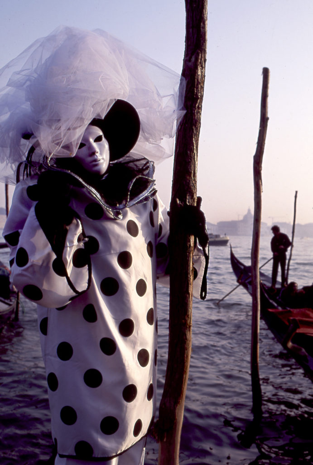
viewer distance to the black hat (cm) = 234
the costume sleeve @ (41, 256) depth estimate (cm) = 196
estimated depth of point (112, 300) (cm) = 213
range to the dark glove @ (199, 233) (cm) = 232
